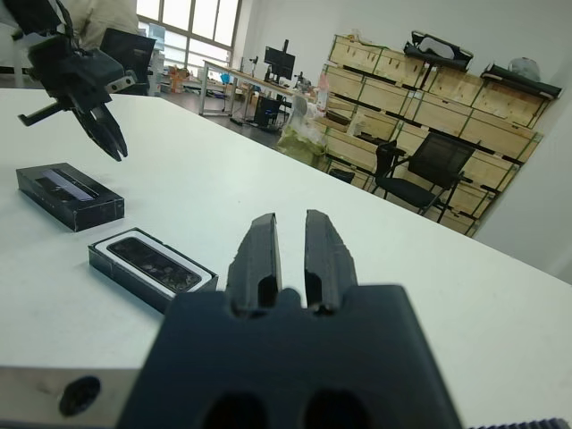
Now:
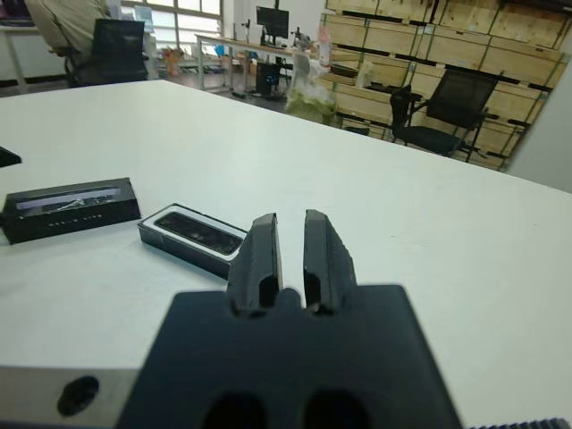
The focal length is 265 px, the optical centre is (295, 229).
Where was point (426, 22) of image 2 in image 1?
[417, 88]
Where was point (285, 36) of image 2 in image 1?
[289, 77]
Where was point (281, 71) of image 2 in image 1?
[281, 107]
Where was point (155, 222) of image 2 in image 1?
[108, 247]
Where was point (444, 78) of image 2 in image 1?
[427, 139]
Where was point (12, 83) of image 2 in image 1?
[10, 71]
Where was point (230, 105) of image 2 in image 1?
[224, 133]
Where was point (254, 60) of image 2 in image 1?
[256, 93]
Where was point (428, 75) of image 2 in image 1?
[413, 134]
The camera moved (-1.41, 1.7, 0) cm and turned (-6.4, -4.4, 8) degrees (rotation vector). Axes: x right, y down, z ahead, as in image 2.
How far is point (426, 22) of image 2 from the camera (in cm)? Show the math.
Same point in image 1: (417, 88)
Lens distortion: small
Corrected for the turn = (417, 88) rotated by (6.4, 4.4, -8) degrees = (427, 21)
Parallax in x = 427 - 426 = 1 px, too small to triangulate
Depth by eye ~ 235.5 cm
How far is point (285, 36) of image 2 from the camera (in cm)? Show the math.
Same point in image 1: (289, 77)
Lens distortion: small
Corrected for the turn = (289, 77) rotated by (6.4, 4.4, -8) degrees = (285, 36)
Parallax in x = 285 - 285 = 0 px, too small to triangulate
Depth by eye ~ 340.5 cm
